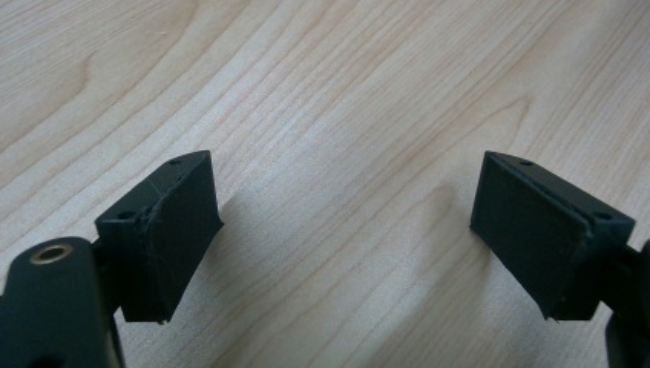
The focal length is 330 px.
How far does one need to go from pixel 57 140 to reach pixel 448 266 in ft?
0.456

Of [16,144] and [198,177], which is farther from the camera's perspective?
[16,144]

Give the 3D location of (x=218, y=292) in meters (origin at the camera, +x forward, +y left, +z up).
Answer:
(0.097, 0.031, -0.032)

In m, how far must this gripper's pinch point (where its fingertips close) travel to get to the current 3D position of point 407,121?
0.036

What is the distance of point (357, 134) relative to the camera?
4.66 inches

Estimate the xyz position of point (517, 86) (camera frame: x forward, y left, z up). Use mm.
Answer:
(128, -75, 38)

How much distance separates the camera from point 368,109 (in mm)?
123

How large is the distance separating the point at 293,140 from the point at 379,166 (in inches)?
1.23

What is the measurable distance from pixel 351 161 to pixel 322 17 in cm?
7.0

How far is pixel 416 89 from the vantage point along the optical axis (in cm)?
12.7

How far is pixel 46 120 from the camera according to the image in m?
0.119

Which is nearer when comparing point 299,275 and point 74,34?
point 299,275

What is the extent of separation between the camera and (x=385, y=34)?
0.138 metres

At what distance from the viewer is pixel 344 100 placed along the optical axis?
0.124 metres

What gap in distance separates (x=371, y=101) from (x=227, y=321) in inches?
3.48

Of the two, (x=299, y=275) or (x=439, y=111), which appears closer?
(x=299, y=275)

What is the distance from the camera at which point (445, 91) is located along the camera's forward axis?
0.415 ft

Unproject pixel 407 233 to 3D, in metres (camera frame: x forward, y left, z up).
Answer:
(0.104, -0.026, -0.016)

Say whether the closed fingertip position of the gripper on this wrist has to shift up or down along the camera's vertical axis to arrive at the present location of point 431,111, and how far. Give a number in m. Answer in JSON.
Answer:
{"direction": "up", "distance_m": 0.033}

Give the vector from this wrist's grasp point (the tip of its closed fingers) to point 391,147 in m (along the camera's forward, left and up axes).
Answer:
(0.004, -0.013, 0.019)

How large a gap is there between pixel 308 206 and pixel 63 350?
73 mm

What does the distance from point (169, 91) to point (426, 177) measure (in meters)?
0.100

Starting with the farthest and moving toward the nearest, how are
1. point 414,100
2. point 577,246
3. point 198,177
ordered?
point 414,100, point 198,177, point 577,246

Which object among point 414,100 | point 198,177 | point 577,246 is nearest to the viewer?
point 577,246

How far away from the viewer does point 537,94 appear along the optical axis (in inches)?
4.98

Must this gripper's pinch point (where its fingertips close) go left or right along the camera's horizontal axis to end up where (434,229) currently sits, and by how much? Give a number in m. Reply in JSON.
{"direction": "right", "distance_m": 0.024}

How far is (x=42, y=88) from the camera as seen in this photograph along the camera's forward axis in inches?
4.92
